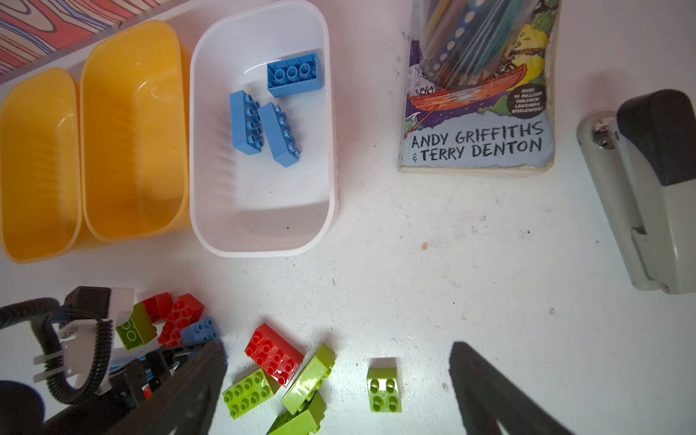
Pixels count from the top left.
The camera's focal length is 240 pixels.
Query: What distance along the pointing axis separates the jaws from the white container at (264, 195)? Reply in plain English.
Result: Depth-wise, along the approach, the white container at (264, 195) lies in front of the fingers by 0.231 m.
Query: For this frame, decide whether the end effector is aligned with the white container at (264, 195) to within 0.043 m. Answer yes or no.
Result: no
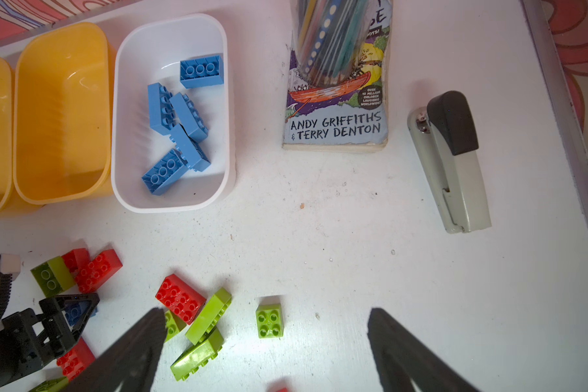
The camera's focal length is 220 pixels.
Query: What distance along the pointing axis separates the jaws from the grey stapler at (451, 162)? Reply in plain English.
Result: Depth-wise, along the approach, the grey stapler at (451, 162) lies in front of the fingers by 0.166 m.
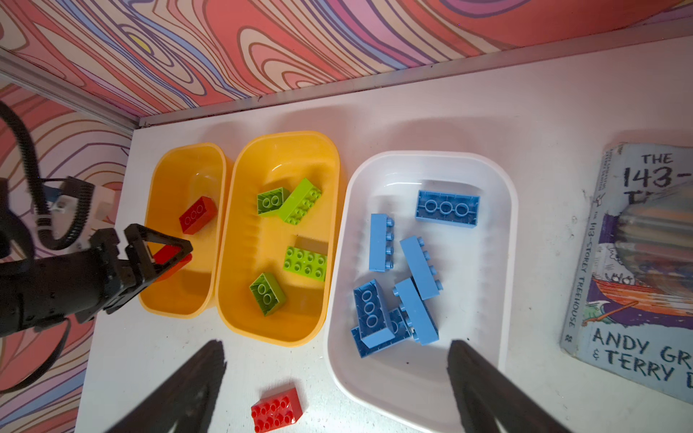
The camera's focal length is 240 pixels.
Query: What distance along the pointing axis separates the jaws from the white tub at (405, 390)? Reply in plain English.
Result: Depth-wise, along the approach, the white tub at (405, 390) lies in front of the fingers by 0.092 m.
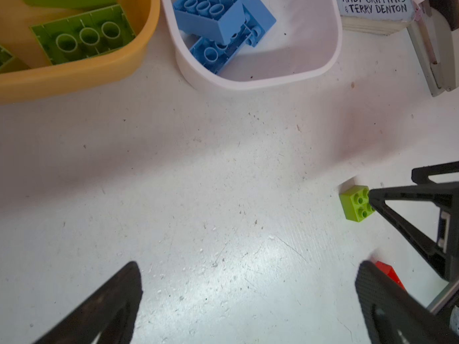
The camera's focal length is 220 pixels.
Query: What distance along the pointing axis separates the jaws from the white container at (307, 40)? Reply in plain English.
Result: Depth-wise, along the approach, the white container at (307, 40) lies in front of the fingers by 0.207 m.
